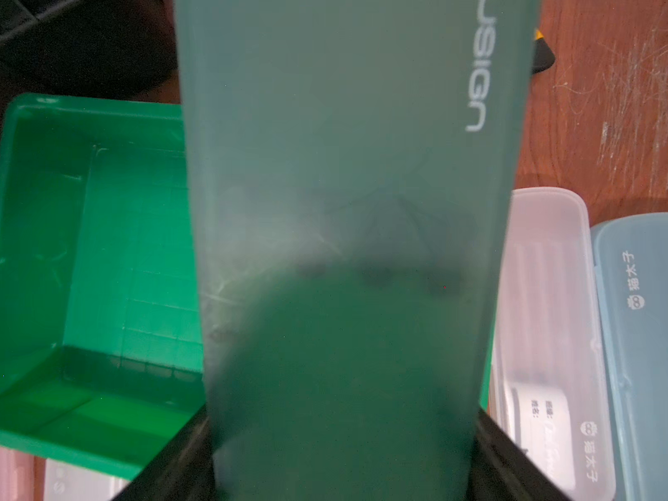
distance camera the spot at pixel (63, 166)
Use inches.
~9.7 inches.
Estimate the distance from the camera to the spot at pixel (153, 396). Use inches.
~10.0 inches.
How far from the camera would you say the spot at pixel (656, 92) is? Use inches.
~8.6 inches.
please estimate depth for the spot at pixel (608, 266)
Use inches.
~8.5 inches.
